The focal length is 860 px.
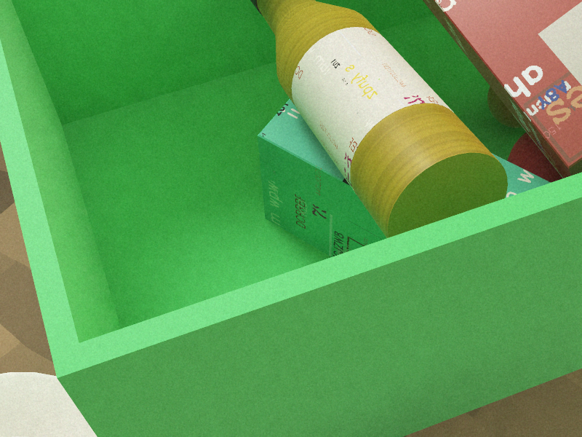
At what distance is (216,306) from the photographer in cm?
29.1

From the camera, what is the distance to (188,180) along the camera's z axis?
58.2 centimetres

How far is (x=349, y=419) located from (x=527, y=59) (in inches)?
8.09

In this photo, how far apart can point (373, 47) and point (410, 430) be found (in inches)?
8.37

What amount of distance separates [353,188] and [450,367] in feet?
0.325

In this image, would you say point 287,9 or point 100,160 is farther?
point 100,160

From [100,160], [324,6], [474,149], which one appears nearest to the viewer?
[474,149]

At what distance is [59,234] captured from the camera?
33.8 centimetres

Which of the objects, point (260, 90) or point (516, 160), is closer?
point (516, 160)

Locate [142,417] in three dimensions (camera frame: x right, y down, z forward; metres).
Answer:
(-0.057, 0.076, 0.330)

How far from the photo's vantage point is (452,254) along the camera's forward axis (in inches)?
12.22

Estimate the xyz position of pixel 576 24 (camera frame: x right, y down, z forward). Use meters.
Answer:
(0.146, -0.099, 0.440)

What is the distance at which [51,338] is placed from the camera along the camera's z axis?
0.938 feet

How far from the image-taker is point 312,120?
435 millimetres

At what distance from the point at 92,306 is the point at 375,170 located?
13.9 centimetres

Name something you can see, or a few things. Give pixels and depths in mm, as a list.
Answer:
- bottle [379,118]: 390 mm

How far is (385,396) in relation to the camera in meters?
0.417

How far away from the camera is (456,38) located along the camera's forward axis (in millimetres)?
517
